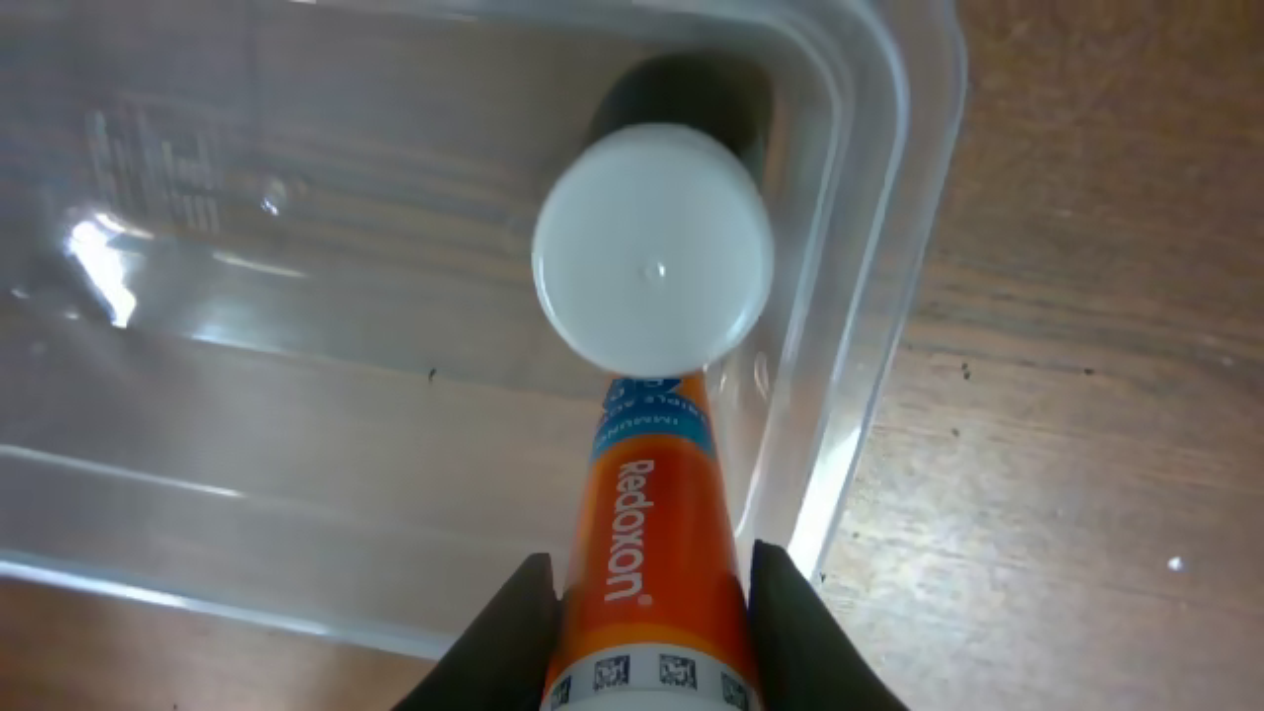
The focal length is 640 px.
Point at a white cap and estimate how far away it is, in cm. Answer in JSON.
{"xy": [652, 249], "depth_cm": 7.5}
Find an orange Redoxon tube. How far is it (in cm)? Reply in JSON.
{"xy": [652, 652], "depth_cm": 7.0}
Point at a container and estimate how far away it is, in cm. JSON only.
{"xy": [301, 395], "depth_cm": 22.9}
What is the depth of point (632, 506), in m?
0.09
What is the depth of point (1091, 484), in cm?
20.6
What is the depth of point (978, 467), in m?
0.21
